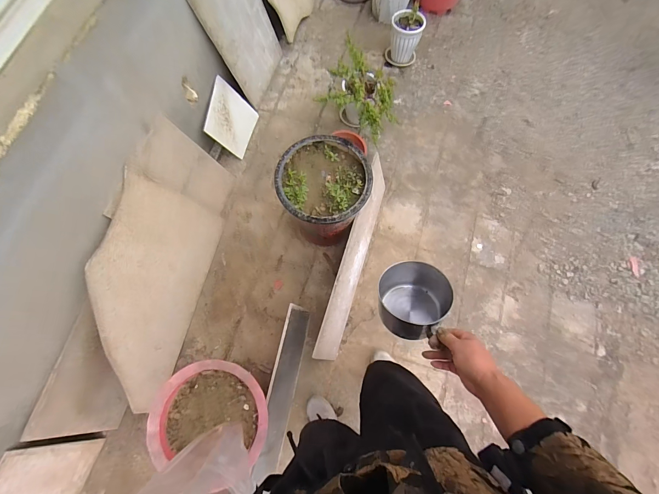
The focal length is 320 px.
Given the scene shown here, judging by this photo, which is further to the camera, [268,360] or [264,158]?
[264,158]

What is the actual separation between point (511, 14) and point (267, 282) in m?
2.14

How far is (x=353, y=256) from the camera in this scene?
1.23 meters

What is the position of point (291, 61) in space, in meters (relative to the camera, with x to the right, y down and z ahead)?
(-0.209, -1.038, 1.770)

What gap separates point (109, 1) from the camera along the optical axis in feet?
2.95

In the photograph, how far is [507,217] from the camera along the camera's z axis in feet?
4.91

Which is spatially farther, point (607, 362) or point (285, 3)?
point (285, 3)

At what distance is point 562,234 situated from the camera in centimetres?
148.7

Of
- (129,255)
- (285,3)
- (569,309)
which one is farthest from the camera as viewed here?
(285,3)

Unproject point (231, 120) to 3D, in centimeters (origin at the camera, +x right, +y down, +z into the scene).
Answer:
(-46.0, -59.4, 149.2)

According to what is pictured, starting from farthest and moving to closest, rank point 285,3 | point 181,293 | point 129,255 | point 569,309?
point 285,3 → point 569,309 → point 181,293 → point 129,255

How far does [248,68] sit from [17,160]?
1068mm

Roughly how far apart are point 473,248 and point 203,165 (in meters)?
1.25

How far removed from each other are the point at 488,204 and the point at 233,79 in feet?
4.37

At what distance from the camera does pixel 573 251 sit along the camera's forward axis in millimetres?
1461

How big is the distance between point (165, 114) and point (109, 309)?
28.70 inches

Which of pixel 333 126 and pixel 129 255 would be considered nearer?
pixel 129 255

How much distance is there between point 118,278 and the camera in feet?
3.45

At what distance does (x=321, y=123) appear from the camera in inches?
64.05

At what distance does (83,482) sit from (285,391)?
0.76m

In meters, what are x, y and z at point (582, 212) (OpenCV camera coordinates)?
(1.206, -0.163, 1.513)

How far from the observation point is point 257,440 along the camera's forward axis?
938 millimetres

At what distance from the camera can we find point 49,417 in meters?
0.99
